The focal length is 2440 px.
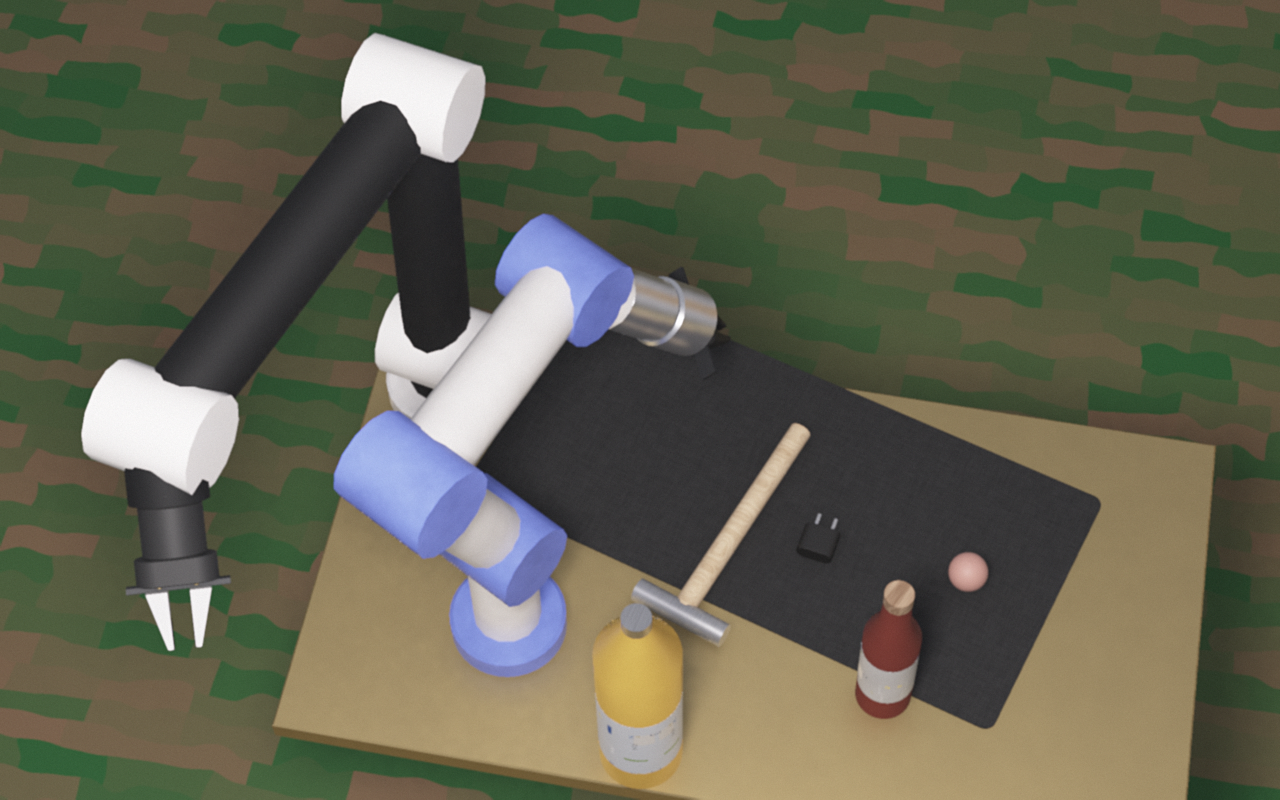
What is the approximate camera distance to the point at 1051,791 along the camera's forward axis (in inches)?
100.21

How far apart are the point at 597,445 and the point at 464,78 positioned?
0.566m

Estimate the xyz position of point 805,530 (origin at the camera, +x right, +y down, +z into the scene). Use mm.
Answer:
(183, 144, 2690)

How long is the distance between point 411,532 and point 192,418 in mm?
229

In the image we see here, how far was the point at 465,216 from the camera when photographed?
391.4 cm

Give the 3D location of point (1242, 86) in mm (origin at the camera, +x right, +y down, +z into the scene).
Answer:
(996, -518, 4031)

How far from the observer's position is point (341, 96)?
13.280 ft

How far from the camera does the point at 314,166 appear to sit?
2343 millimetres

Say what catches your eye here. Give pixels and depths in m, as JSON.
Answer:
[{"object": "bottle", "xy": [639, 698], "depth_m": 2.363}]

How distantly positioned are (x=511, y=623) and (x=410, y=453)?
41.7 cm

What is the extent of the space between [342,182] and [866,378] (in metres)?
1.560

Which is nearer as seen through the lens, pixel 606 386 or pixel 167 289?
pixel 606 386

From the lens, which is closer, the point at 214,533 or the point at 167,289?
the point at 214,533

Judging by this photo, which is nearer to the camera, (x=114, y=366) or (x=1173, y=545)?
(x=114, y=366)

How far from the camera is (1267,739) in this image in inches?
134.50

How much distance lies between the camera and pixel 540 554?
2459mm

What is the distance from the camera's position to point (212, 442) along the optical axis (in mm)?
2261

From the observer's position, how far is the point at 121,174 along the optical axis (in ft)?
13.021
